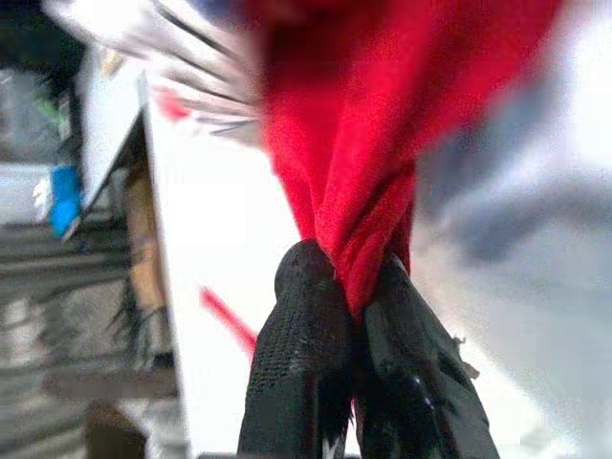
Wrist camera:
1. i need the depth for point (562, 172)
10.6 centimetres
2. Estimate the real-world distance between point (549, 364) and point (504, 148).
6.9 centimetres
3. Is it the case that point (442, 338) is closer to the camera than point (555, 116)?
yes
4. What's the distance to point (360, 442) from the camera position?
6.3 centimetres
